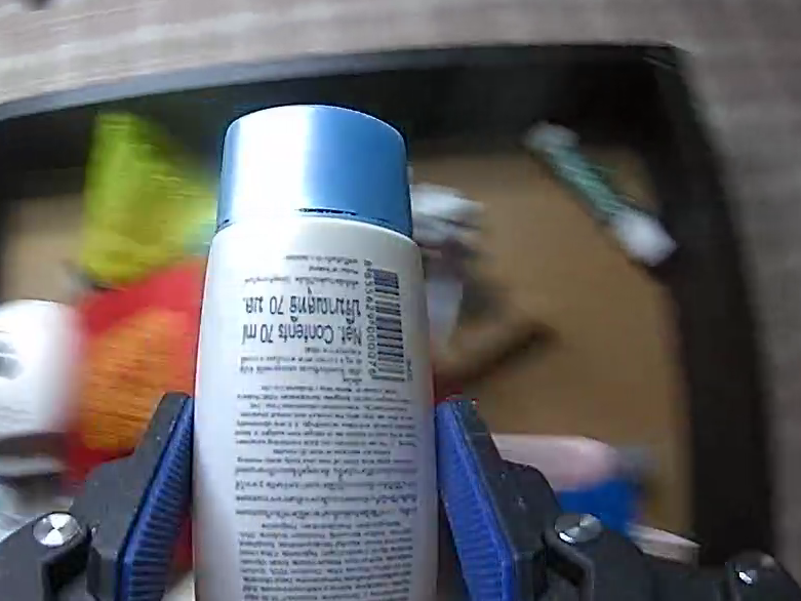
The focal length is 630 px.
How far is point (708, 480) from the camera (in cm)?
20.9
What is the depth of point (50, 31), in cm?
34.3
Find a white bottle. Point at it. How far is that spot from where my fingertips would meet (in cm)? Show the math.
Where the fingertips would meet: at (322, 423), depth ≈ 12.9 cm
White bottle: at (317, 512), depth ≈ 9.8 cm
Forward = object depth - fingertip depth = 9.8 - 12.9 = -3.1 cm
Right of the fingertips ≈ -0.1 cm
Down from the fingertips ≈ 0.7 cm
Distance = √(forward² + right² + down²) = √((-3.1)² + (-0.1)² + 0.7²) = 3.2 cm
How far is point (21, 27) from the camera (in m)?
0.347
